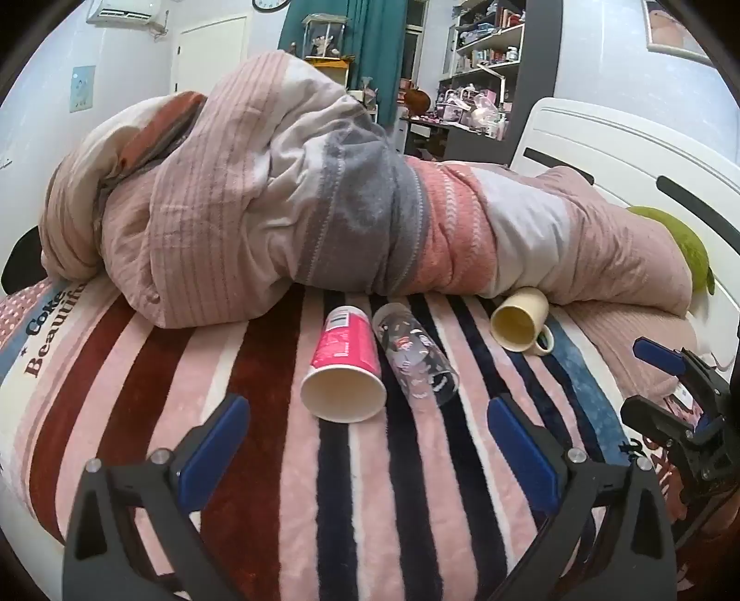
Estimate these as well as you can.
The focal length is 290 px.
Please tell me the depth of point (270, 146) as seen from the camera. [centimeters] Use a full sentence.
In camera coordinates, point (270, 146) has a depth of 29cm.
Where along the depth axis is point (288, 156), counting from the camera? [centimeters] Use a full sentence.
Point (288, 156) is at a depth of 28cm.
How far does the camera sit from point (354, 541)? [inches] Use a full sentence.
Point (354, 541) lies at roughly 7in from the camera.
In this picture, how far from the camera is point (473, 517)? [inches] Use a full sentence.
Point (473, 517) appears at a camera distance of 8in.
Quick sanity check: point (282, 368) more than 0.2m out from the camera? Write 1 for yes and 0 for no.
1
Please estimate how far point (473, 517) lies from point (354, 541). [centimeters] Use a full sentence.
The 3D distance between point (473, 517) and point (354, 541) comes to 11cm.
